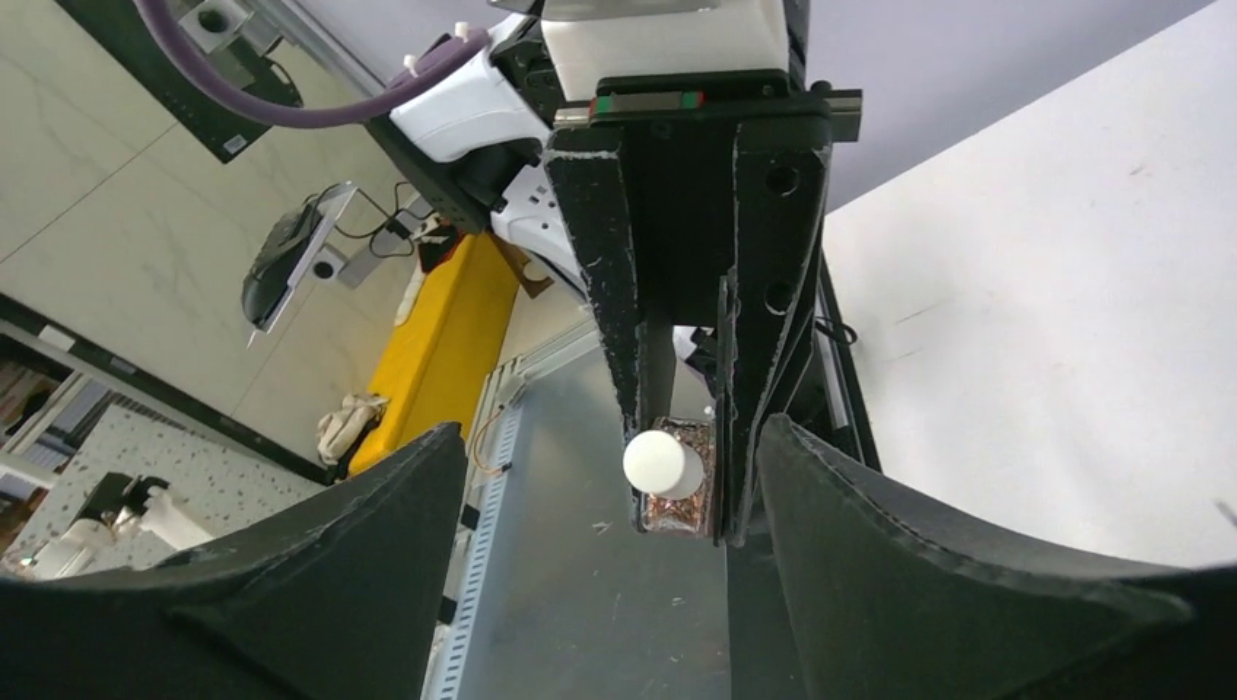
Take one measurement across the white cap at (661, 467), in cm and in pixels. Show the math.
True span ≈ 1.5 cm
Opposite edges: (646, 492), (679, 442)
Apparent span = sqrt((679 - 646)^2 + (492 - 442)^2) = 60 px
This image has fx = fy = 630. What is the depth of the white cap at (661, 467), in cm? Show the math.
Distance = focal length * true span / apparent span = 630 * 1.5 / 60 = 15.8 cm
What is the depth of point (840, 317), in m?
0.619
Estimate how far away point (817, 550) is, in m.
0.103
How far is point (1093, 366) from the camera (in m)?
0.432
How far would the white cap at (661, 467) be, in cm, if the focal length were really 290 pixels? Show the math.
Distance = focal length * true span / apparent span = 290 * 1.5 / 60 = 7.2 cm
